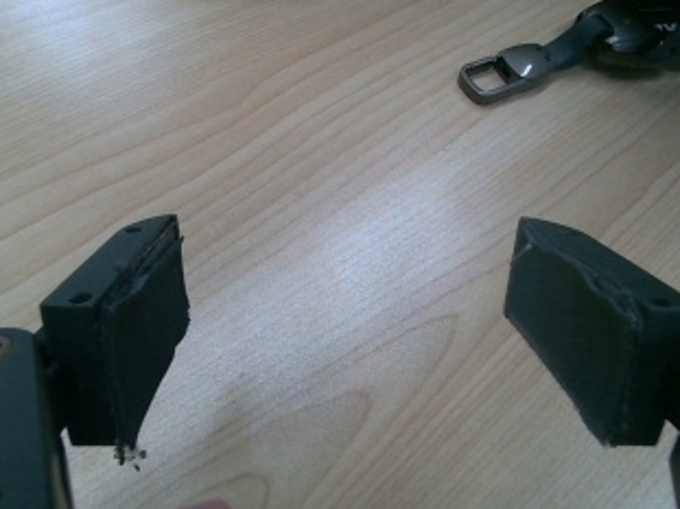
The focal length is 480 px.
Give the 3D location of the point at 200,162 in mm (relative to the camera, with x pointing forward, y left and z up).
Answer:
(179, 54, 35)

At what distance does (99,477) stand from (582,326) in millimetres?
124

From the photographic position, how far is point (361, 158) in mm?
187

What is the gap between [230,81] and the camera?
20.1 cm

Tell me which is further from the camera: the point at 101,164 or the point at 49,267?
the point at 101,164

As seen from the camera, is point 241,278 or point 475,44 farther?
point 475,44

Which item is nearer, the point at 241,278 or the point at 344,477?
the point at 344,477

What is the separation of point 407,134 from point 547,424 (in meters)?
0.117

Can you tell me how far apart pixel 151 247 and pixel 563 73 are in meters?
0.209

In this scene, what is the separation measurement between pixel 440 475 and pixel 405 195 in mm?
96

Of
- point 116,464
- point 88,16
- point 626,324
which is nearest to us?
point 626,324

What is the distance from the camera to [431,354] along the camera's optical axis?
151mm

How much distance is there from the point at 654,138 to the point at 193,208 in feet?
0.634

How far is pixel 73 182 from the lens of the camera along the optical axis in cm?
16.9

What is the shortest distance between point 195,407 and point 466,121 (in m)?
0.154

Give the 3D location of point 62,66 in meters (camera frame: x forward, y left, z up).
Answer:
(0.196, 0.119, 0.081)

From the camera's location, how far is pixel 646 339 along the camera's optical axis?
0.233ft

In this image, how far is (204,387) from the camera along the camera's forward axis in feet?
0.456

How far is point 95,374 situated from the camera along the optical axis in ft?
0.236

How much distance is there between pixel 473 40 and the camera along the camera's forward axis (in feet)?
0.752

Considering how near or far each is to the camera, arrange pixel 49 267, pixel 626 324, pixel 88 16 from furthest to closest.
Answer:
pixel 88 16 → pixel 49 267 → pixel 626 324

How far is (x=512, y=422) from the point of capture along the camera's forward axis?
14.3 centimetres

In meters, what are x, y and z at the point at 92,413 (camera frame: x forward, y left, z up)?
(0.074, 0.040, -0.026)
